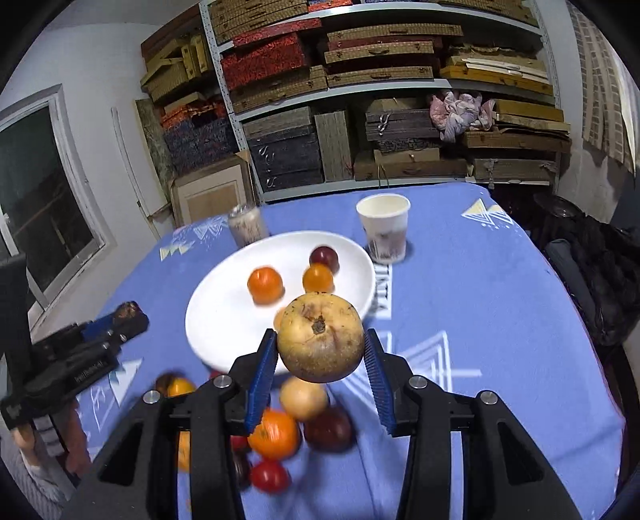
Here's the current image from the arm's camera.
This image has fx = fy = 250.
Tell me the distance from the viewpoint to the tan pear located at [320, 337].
[A] 4.1 inches
[B] 6.7 inches
[A] 4.1 inches
From this vantage point, how far off is pixel [299, 463]?
[A] 0.8 inches
[B] 3.2 inches
[C] 1.6 inches
[D] 6.4 inches
[D] 6.4 inches
What is the depth value of pixel [402, 115]?
[A] 25.4 inches
[B] 39.5 inches
[C] 16.4 inches
[D] 10.5 inches
[B] 39.5 inches
What's the as-the-crow-flies distance from pixel [299, 463] to the tan pear located at [320, 337]?
[A] 3.5 inches
[B] 5.8 inches
[C] 2.1 inches
[B] 5.8 inches
